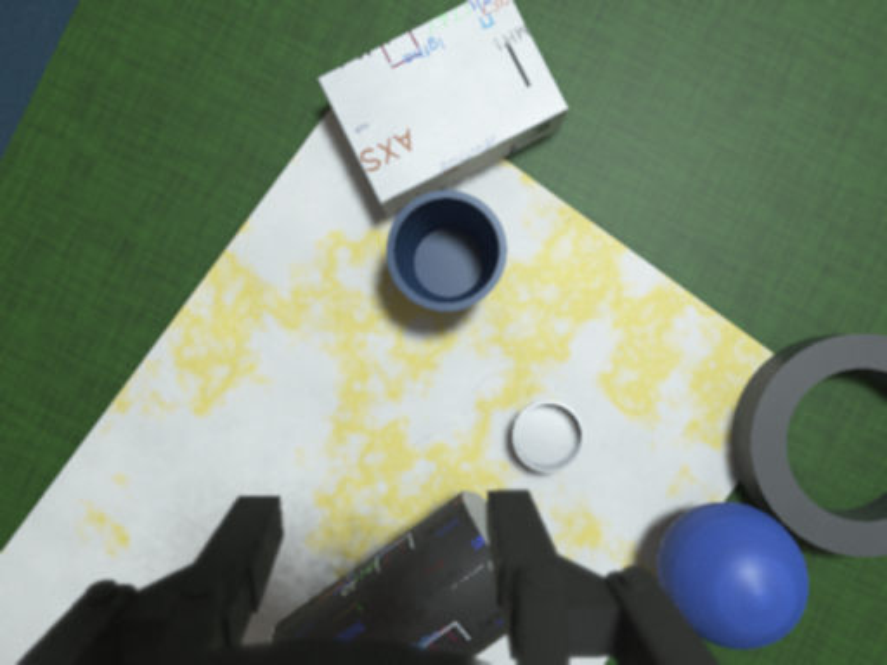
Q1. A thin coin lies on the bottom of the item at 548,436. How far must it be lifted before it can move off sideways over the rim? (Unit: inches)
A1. 0.5 inches.

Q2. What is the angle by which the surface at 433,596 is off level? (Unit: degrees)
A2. 15°.

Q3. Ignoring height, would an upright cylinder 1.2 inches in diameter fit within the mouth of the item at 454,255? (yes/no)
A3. Yes.

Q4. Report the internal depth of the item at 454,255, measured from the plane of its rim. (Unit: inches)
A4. 1.8 inches.

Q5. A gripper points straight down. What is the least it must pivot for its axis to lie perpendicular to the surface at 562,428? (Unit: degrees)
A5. 0°.

